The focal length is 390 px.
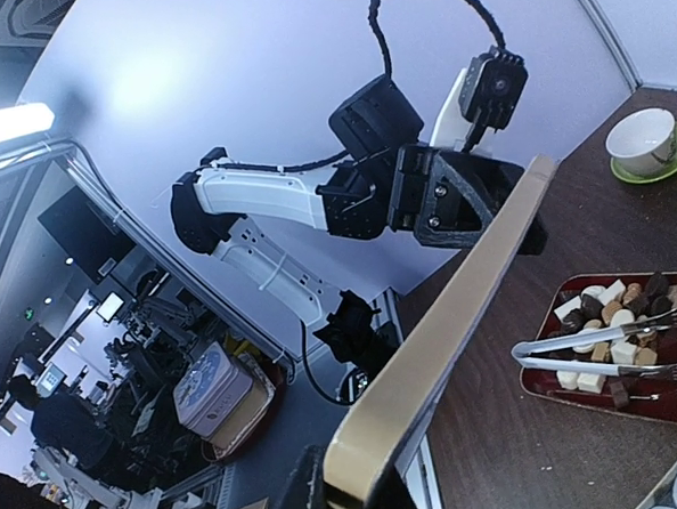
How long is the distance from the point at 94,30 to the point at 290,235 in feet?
1.963

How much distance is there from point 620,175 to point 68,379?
4065mm

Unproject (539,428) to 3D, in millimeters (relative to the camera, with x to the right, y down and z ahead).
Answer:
(214, 185, 346)

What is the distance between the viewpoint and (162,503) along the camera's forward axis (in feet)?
2.581

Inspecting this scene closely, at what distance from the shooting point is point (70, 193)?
781 mm

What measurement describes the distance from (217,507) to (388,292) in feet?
1.923

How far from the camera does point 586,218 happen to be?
1.657ft

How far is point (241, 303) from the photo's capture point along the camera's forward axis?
82.8 centimetres

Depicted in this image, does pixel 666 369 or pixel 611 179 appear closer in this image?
pixel 666 369

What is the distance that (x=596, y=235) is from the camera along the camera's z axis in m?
0.465

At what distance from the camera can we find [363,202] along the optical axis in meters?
0.368

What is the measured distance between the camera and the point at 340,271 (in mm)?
790

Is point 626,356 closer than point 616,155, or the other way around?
point 626,356

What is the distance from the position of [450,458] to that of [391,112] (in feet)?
1.265

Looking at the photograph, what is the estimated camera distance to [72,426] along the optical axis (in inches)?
83.57

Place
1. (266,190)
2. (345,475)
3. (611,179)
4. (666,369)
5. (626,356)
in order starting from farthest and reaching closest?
(611,179)
(266,190)
(626,356)
(666,369)
(345,475)

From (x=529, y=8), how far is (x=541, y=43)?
7.6cm

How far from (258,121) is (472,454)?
631mm

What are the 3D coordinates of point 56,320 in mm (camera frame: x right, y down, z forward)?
(-2906, 675, 3217)

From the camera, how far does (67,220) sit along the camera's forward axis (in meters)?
0.773

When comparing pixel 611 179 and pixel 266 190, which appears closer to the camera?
pixel 266 190

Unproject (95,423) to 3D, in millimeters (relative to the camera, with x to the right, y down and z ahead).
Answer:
(-1817, 1263, 2303)

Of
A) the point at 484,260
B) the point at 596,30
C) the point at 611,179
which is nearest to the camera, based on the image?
the point at 484,260
